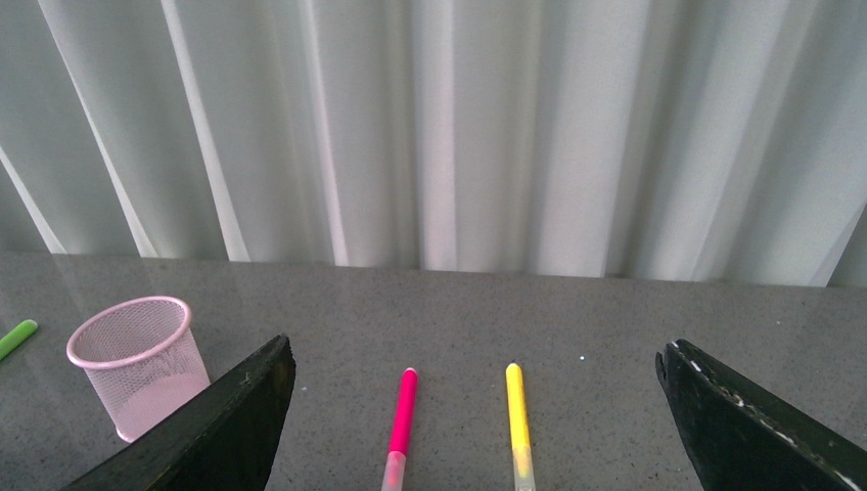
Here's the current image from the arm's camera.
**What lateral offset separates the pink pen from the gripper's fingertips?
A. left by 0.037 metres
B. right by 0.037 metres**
A. left by 0.037 metres

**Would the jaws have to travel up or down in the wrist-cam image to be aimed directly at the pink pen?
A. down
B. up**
A. down

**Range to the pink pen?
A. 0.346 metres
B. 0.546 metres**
A. 0.346 metres

